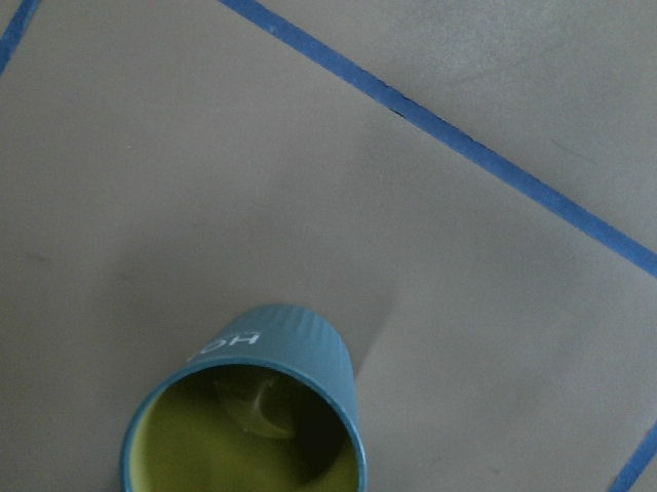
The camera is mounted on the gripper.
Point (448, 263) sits twenty-four centimetres from the camera.
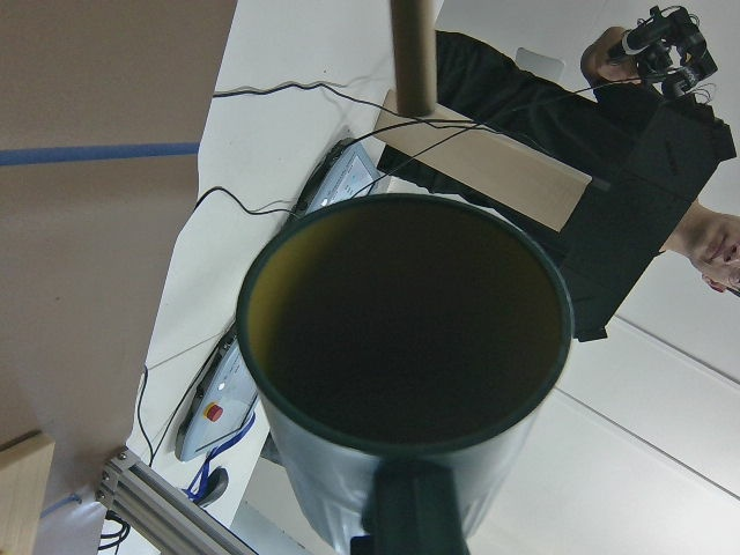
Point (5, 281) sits thirty-six centimetres from the camera.
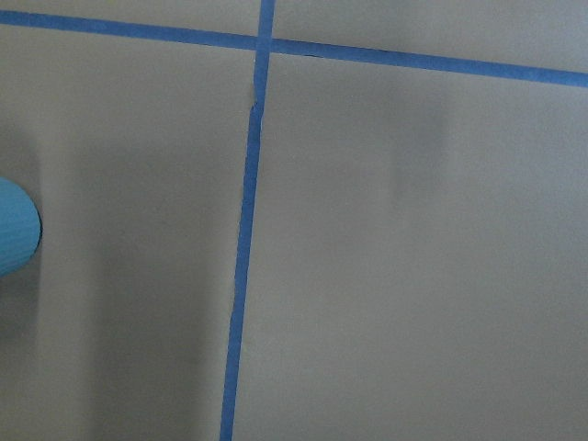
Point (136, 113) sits thirty-one centimetres from the camera.
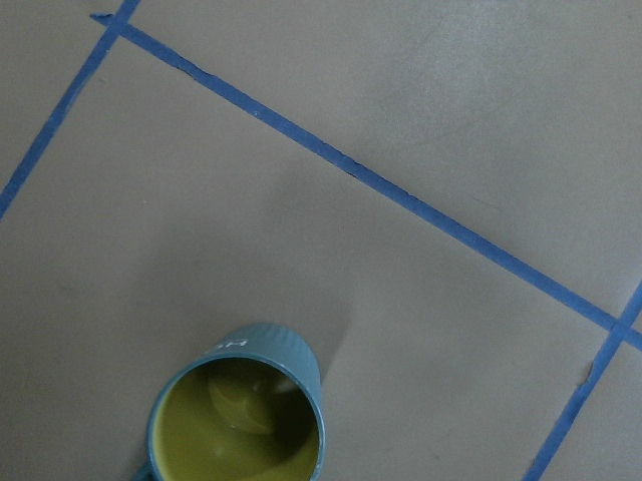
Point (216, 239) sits thirty-one centimetres from the camera.
